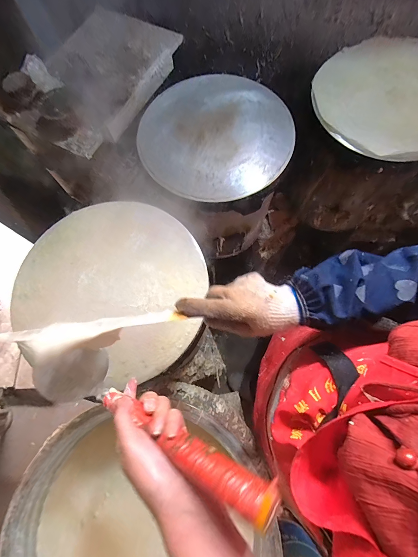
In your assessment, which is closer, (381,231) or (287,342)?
(287,342)

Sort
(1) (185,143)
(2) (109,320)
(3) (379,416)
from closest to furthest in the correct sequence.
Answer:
1. (3) (379,416)
2. (2) (109,320)
3. (1) (185,143)

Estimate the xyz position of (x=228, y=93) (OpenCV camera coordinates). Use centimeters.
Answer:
(5.1, -49.4, 70.7)

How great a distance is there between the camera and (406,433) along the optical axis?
179 millimetres

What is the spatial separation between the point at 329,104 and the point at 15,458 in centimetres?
202.3

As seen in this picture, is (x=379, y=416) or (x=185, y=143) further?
(x=185, y=143)

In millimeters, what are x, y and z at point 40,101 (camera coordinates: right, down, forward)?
(-466, -488, 731)

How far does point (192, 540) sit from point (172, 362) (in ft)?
0.887

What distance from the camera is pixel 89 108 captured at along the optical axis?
712 millimetres

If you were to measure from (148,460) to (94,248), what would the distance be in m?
0.421

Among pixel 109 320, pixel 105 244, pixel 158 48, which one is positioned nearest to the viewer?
pixel 109 320

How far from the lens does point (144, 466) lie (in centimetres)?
25.2

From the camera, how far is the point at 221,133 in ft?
2.166

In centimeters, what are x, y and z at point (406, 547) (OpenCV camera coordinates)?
(11.6, 15.8, 15.5)

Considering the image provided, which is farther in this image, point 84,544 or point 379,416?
point 84,544

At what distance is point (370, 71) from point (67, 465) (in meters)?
1.359

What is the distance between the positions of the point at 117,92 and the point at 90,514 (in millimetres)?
1053

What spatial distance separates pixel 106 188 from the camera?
0.924 meters

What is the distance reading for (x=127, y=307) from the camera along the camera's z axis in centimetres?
50.6

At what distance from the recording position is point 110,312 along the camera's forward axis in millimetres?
504

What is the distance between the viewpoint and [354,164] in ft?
2.263

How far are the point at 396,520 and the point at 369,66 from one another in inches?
41.70

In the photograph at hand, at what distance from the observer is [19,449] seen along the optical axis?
52.80 inches
